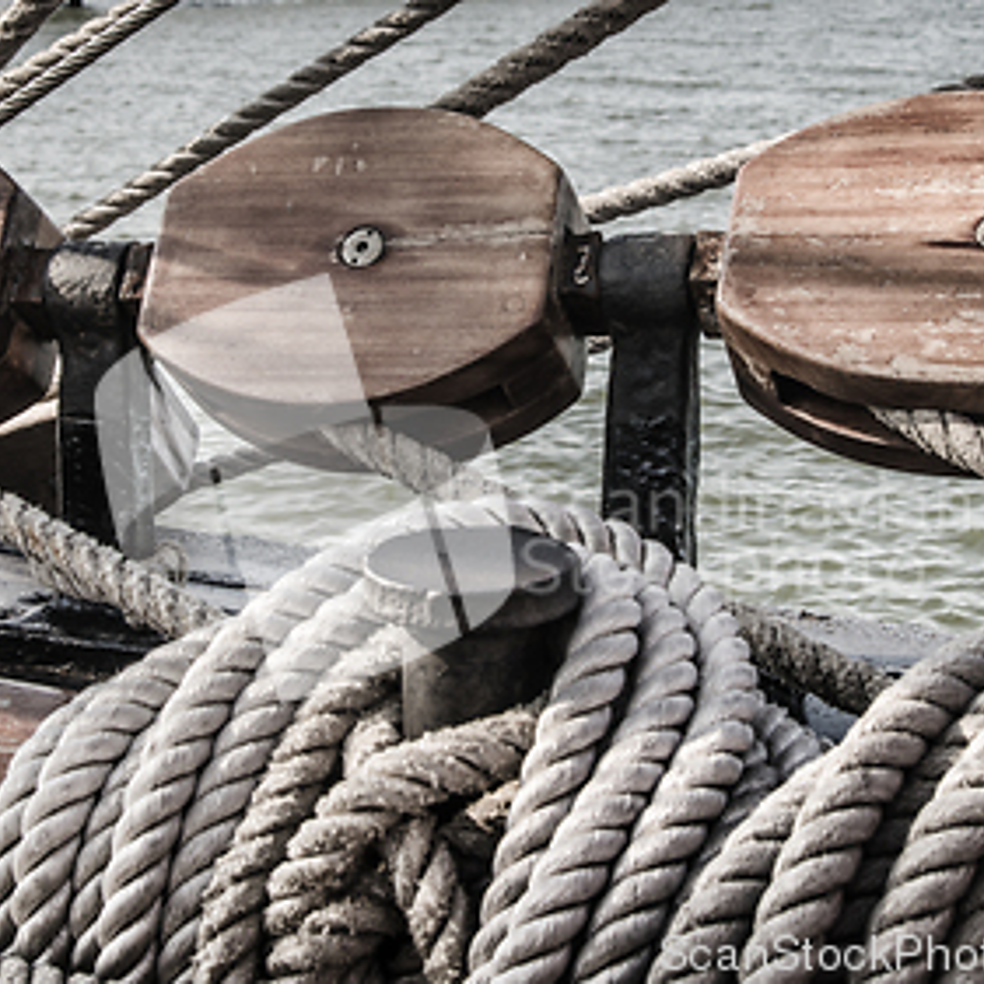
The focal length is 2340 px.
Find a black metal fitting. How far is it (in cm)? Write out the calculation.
Location: (82, 477)
Opposite edges: (54, 681), (106, 243)
Apparent span = √((106 - 54)² + (681 - 243)²) = 441 px
Physical span ≈ 21.8 cm
Distance from the camera = focal length · physical span / apparent span = 2340 · 21.8 / 441 = 115.7 cm
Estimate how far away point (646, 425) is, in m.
1.061
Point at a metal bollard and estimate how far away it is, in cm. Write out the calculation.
Location: (474, 618)
Opposite edges: (407, 737), (527, 530)
Apparent span = √((527 - 407)² + (737 - 530)²) = 239 px
Physical span ≈ 8.0 cm
Distance from the camera = focal length · physical span / apparent span = 2340 · 8.0 / 239 = 78.3 cm
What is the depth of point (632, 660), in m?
0.797
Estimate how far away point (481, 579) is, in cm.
77.5
